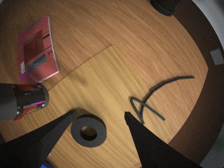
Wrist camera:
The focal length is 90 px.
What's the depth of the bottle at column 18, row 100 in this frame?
It's 0.070 m away.

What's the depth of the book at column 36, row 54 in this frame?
It's 0.140 m away.

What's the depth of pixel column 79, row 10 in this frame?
It's 0.164 m away.

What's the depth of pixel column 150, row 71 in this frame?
It's 0.175 m away.

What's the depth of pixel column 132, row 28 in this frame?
It's 0.174 m away.

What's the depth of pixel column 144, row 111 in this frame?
It's 0.170 m away.

